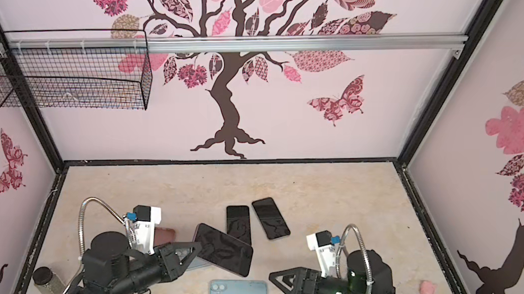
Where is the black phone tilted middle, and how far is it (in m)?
(269, 215), 1.083 m
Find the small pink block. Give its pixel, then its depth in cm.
(426, 288), 92.7 cm
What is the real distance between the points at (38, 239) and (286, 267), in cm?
74.4
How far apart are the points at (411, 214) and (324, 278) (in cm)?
56.7
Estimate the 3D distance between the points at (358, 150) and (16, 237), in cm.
110.1
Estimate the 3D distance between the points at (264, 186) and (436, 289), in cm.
54.3
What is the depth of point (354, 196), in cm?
114.6
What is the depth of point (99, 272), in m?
0.539
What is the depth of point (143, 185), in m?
1.173
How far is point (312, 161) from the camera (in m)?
1.261
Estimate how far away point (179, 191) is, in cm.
115.8
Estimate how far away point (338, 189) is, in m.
1.162
